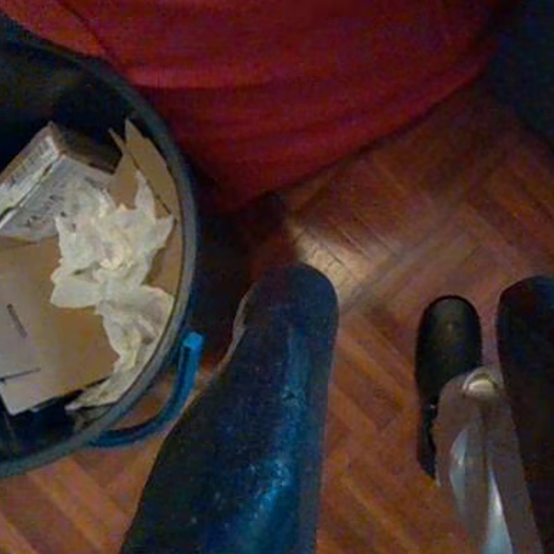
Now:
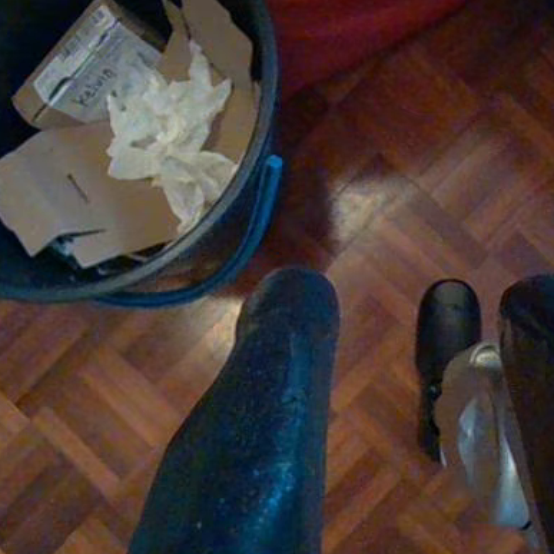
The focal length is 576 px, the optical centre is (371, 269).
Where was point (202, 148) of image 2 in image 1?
[143, 282]
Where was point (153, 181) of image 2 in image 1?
[95, 310]
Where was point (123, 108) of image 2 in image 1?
[73, 227]
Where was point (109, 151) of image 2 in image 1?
[53, 276]
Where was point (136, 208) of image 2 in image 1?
[76, 340]
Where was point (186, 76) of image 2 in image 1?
[132, 205]
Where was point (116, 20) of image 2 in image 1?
[61, 153]
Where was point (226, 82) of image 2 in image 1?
[170, 217]
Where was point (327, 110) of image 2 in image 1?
[286, 216]
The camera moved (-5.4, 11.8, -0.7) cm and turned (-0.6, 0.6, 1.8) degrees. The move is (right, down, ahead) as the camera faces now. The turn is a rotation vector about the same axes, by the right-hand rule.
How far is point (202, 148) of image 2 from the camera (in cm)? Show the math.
Match in image 1: (143, 282)
Lens distortion: small
Corrected for the turn = (143, 282) rotated by (0.6, -0.6, -1.8) degrees = (136, 283)
Disparity in y = 283 − 148 = 135 px
Pixels from centre = 283 − 269 = 14 px
Depth = (focal length × move down − pixels from centre × move ahead) ÷ disparity = (576 × 11.8 − 14 × (-0.7)) ÷ 135 = (6796.8 − (-9.8)) ÷ 135 = 6806.6 ÷ 135 = 50.4 cm
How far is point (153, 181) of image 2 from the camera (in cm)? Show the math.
Match in image 1: (95, 310)
Lens distortion: small
Corrected for the turn = (95, 310) rotated by (0.6, -0.6, -1.8) degrees = (89, 313)
Disparity in y = 313 − 181 = 132 px
Pixels from centre = 313 − 269 = 44 px
Depth = (focal length × move down − pixels from centre × move ahead) ÷ disparity = (576 × 11.8 − 44 × (-0.7)) ÷ 132 = (6796.8 − (-30.8)) ÷ 132 = 6827.6 ÷ 132 = 51.7 cm
